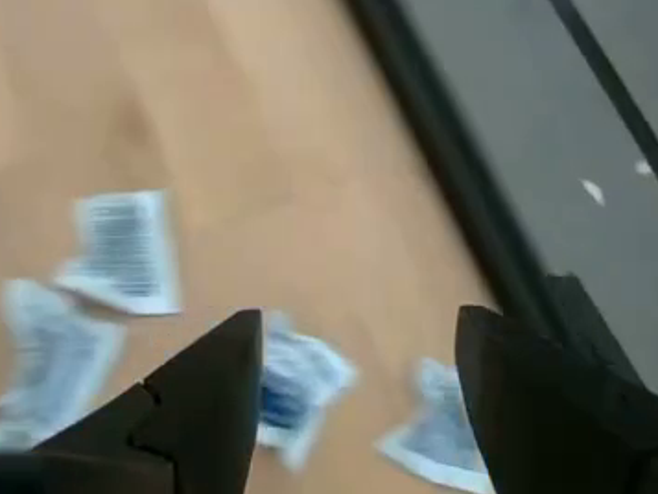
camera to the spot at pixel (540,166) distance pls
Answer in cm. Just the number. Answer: 111.5
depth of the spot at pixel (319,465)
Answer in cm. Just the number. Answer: 22.6
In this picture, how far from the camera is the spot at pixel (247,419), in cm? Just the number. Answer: 9.0
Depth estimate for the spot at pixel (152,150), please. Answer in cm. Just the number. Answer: 24.6
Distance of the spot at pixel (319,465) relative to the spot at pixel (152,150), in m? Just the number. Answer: 0.142
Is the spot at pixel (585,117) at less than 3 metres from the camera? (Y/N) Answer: Y
